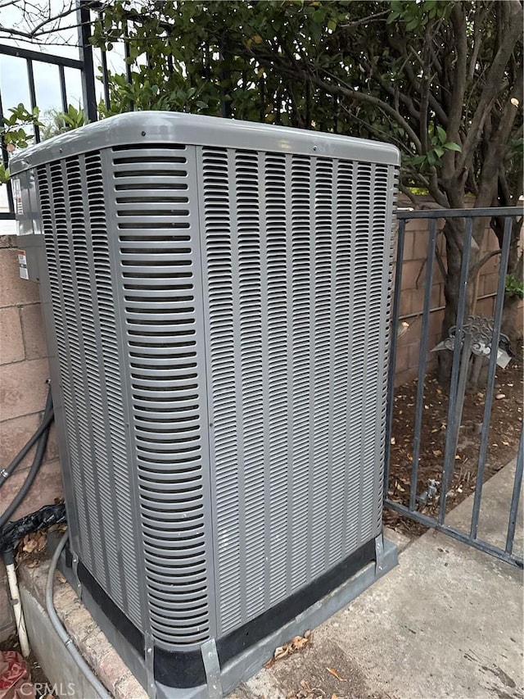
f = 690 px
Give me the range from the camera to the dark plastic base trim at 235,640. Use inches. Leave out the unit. 66.6
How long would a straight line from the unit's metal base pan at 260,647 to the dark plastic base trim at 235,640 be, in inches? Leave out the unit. 3.5
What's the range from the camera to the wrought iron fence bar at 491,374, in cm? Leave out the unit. 198.4
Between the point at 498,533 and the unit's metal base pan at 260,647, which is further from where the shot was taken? point at 498,533
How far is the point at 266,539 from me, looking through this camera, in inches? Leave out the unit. 66.5
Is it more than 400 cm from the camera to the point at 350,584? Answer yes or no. No
